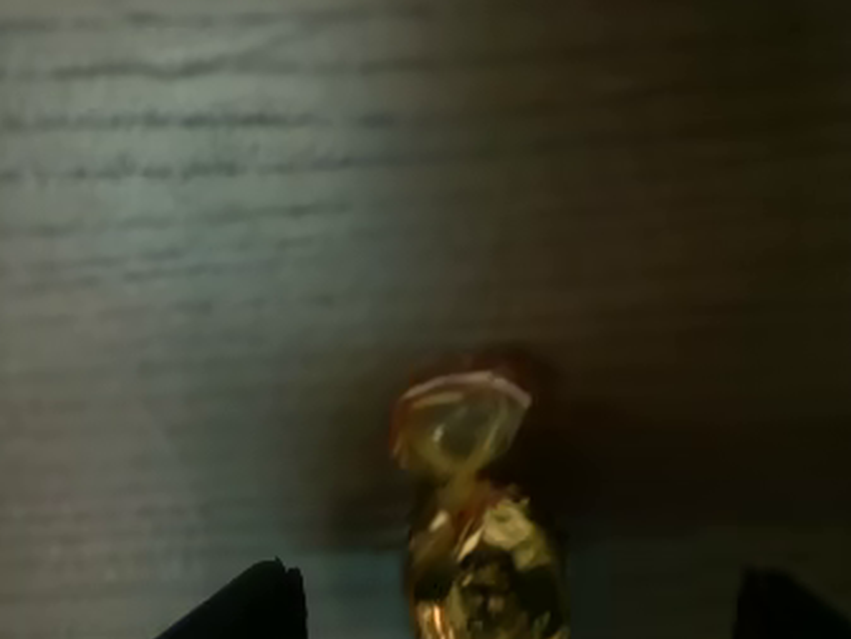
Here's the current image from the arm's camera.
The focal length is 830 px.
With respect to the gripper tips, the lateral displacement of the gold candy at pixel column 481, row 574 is 6 mm left.
